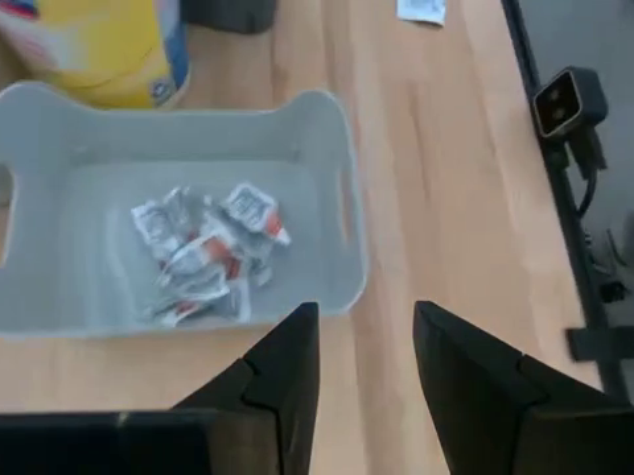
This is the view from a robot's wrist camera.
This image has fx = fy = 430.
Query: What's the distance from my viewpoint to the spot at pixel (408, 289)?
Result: about 31.2 cm
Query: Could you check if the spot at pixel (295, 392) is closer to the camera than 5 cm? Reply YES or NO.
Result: NO
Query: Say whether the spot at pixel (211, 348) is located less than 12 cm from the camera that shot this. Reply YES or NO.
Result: NO
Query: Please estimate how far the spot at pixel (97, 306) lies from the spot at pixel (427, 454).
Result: about 23.3 cm
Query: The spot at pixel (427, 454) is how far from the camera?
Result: about 27.6 cm
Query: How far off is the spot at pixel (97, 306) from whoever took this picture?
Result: about 27.3 cm
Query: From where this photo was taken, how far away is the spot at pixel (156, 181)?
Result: about 30.5 cm
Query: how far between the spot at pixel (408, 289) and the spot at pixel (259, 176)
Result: about 13.8 cm
